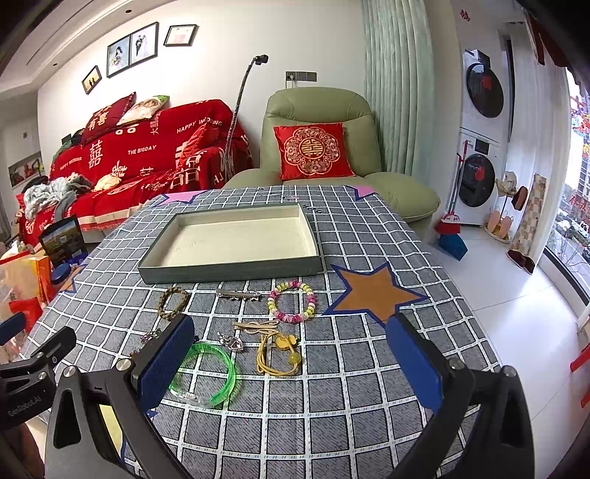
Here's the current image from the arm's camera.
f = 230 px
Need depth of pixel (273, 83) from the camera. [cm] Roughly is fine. 149 cm
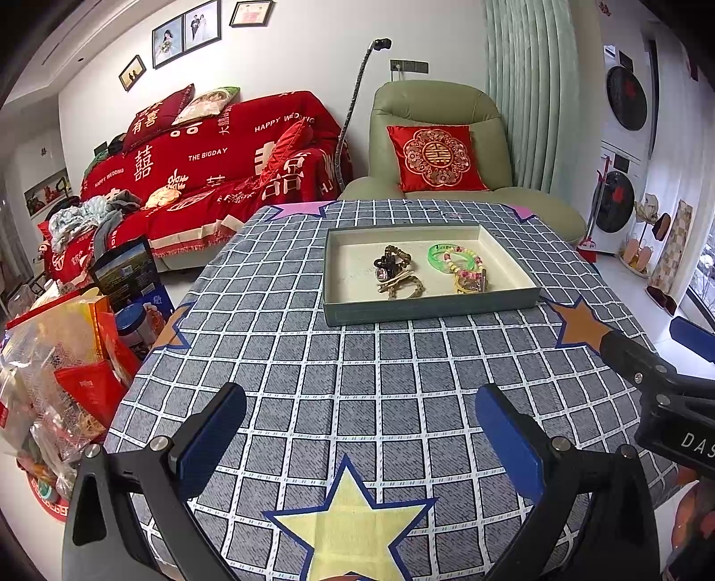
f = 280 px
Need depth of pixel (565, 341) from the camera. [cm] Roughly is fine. 28 cm
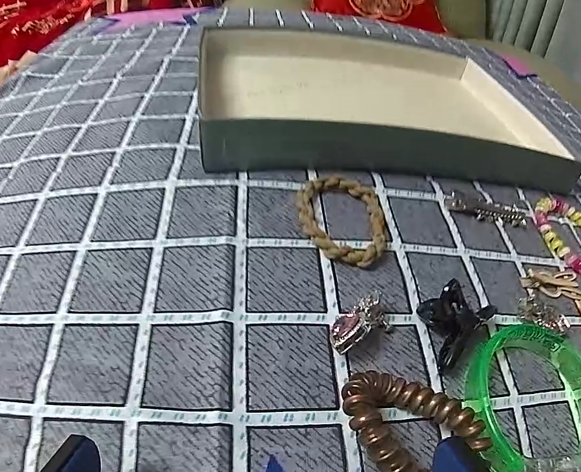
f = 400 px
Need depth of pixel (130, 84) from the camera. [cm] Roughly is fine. 32 cm
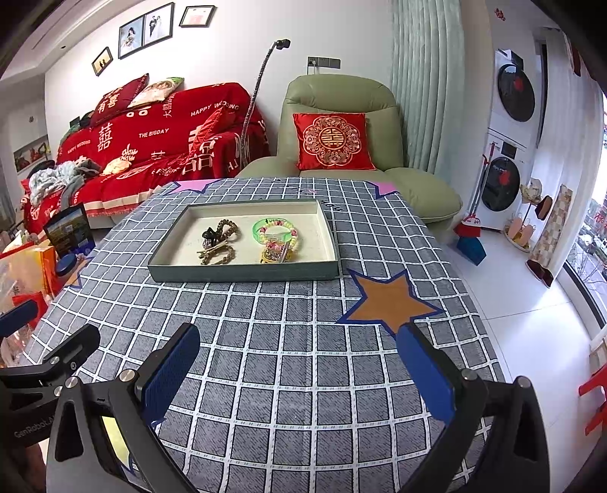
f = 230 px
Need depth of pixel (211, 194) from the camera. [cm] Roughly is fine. 59 cm
